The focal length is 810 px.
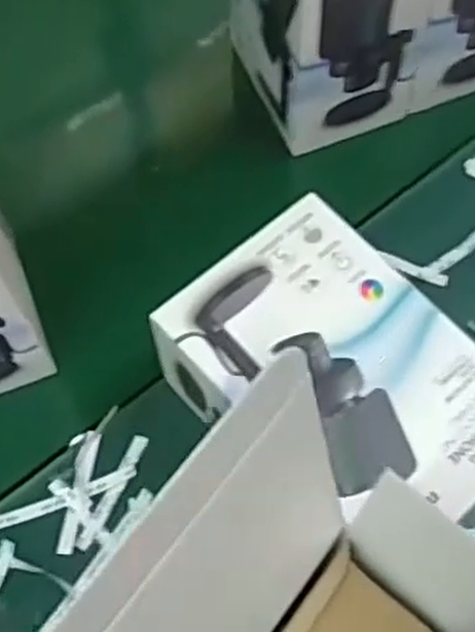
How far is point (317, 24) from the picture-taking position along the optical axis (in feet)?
2.006

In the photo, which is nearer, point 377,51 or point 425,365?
point 425,365

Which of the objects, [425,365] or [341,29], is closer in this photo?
[425,365]

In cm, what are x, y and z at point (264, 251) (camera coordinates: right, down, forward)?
(1.9, -4.4, 55.8)

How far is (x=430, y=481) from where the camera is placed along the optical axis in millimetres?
482

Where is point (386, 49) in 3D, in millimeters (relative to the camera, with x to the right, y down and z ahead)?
(122, -216, 666)

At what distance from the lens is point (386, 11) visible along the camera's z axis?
0.630 meters

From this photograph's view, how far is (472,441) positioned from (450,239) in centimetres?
25.0

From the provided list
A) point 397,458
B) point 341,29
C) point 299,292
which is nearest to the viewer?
point 397,458

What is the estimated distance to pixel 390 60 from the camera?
0.680m

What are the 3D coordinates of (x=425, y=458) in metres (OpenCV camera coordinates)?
(0.116, 0.089, 0.488)

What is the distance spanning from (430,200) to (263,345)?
26.7 cm

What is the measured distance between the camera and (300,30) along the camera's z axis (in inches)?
24.31

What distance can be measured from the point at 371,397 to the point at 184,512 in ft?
0.911

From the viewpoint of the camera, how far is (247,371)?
521mm

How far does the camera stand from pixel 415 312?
0.536 m

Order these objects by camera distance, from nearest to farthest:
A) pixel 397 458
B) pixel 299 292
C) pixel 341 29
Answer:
pixel 397 458 → pixel 299 292 → pixel 341 29

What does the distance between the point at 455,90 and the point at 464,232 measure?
149mm

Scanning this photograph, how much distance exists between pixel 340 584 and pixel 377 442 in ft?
0.512

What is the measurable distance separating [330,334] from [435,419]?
8.8cm

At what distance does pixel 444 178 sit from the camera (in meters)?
0.716

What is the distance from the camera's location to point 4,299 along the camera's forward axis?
0.547m
